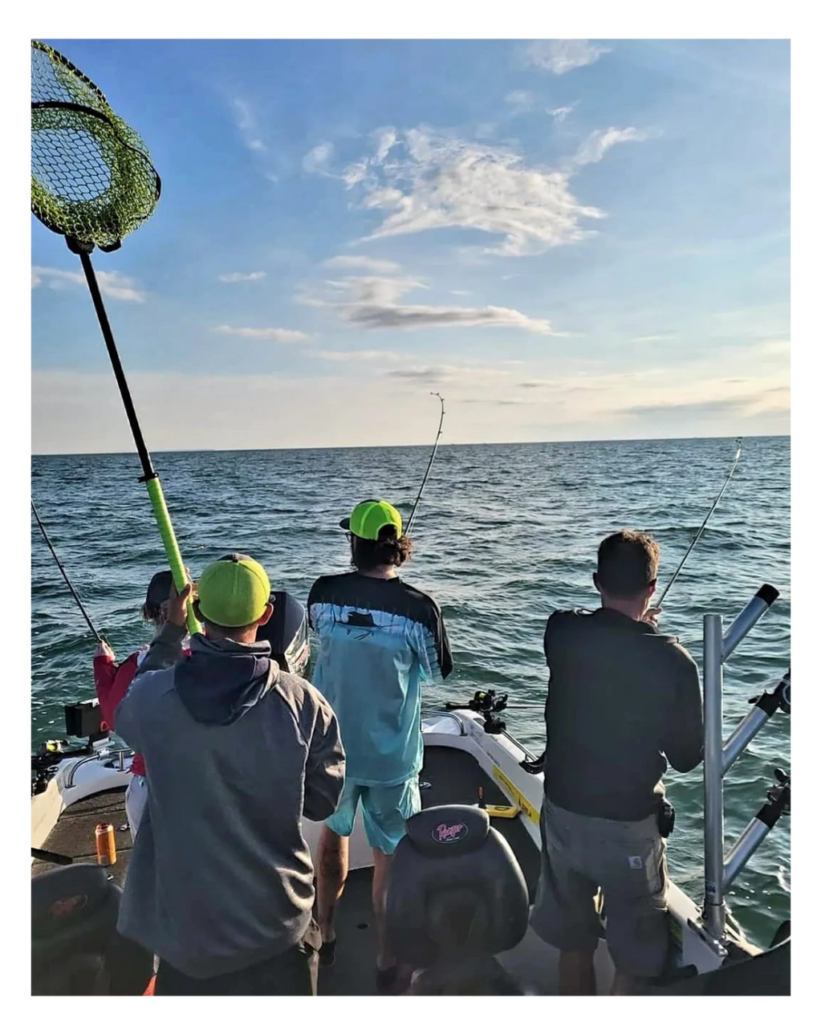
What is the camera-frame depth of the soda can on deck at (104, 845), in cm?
386.5
